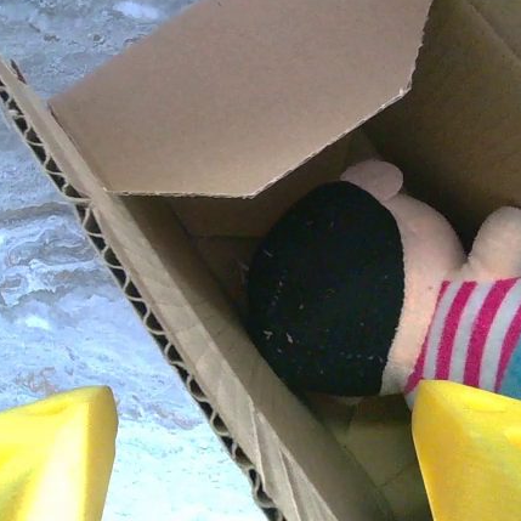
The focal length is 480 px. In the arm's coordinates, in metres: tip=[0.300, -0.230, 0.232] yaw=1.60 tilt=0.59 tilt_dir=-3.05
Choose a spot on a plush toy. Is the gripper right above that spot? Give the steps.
Plush toy: pixel (372, 303)
Spot straight below the gripper: (273, 345)
Error right in the image ≈ 0.045 m
Error up in the image ≈ 0.021 m
Image right, in the arm's axes = (cos(yaw), sin(yaw)) = (cos(1.60), sin(1.60)) = (-0.029, 1.000)
Image up, in the arm's axes = (-sin(yaw), cos(yaw)) = (-1.000, -0.029)
Move = error right * image right + error up * image up = 0.045 * (-0.029, 1.000) + 0.021 * (-1.000, -0.029) = (-0.022, 0.044) m
Goal = tip + move = (0.300, -0.230) + (-0.022, 0.044) = (0.278, -0.186) m
Distance to move = sqrt((-0.022)^2 + 0.044^2) = 0.049 m
Lined up (within 0.02 m)? 0.049 >= 0.02, so no
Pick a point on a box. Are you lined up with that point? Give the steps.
Box: pixel (485, 72)
Spot straight below the gripper: (273, 345)
Error right in the image ≈ 0.077 m
Error up in the image ≈ 0.101 m
Image right, in the arm's axes = (cos(yaw), sin(yaw)) = (cos(1.60), sin(1.60)) = (-0.029, 1.000)
Image up, in the arm's axes = (-sin(yaw), cos(yaw)) = (-1.000, -0.029)
Move = error right * image right + error up * image up = 0.077 * (-0.029, 1.000) + 0.101 * (-1.000, -0.029) = (-0.103, 0.074) m
Goal = tip + move = (0.300, -0.230) + (-0.103, 0.074) = (0.197, -0.156) m
Distance to move = sqrt((-0.103)^2 + 0.074^2) = 0.127 m
Lined up (within 0.02 m)? 0.127 >= 0.02, so no
